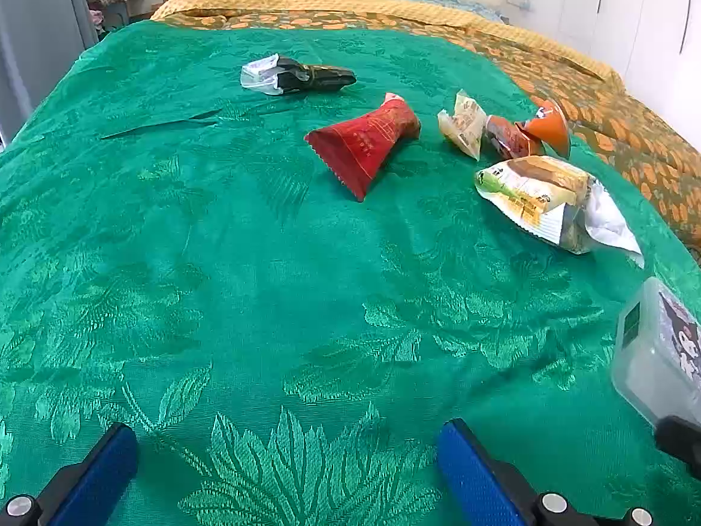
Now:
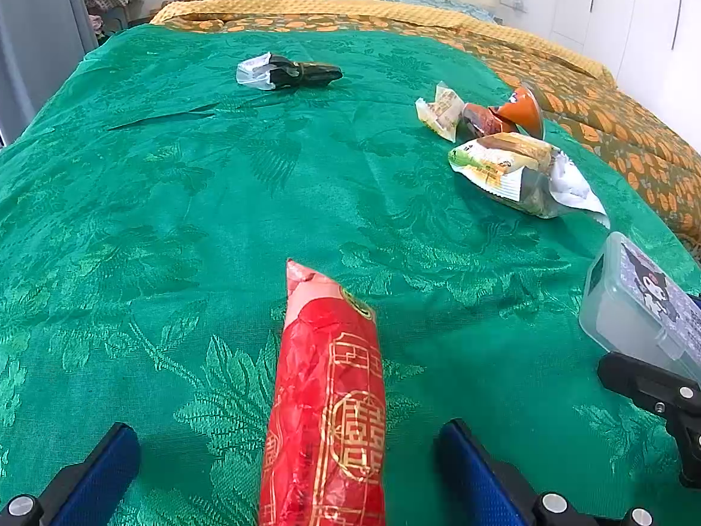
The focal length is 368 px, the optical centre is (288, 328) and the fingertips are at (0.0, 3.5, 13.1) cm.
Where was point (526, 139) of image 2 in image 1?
[561, 166]
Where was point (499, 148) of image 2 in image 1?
[535, 177]
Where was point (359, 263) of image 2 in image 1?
[385, 321]
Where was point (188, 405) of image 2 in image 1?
[194, 495]
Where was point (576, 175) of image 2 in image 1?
[611, 207]
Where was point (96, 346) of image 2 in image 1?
[87, 416]
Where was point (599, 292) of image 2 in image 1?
[634, 348]
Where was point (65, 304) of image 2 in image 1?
[50, 358]
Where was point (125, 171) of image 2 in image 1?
[118, 190]
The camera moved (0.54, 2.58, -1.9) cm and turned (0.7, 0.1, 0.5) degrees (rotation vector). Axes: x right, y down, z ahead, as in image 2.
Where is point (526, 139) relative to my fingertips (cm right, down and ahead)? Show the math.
Match in image 1: (561, 166)
Lens distortion: too large to triangulate
Estimated depth ≈ 16.5 cm
Right of the camera ≈ 14.3 cm
Down from the camera ≈ -11.3 cm
Offset = (right, down, depth) - fingertips = (14.3, -11.3, 16.5) - (0.0, 3.5, 13.1) = (14.3, -14.8, 3.4) cm
If I closed now, would that point be between the fingertips? no
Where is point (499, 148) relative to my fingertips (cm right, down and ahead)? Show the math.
Match in image 1: (535, 177)
Lens distortion: too large to triangulate
Estimated depth ≈ 16.6 cm
Right of the camera ≈ 12.0 cm
Down from the camera ≈ -10.3 cm
Offset = (right, down, depth) - fingertips = (12.0, -10.3, 16.6) - (0.0, 3.5, 13.1) = (12.0, -13.8, 3.5) cm
If I closed now, would that point be between the fingertips? no
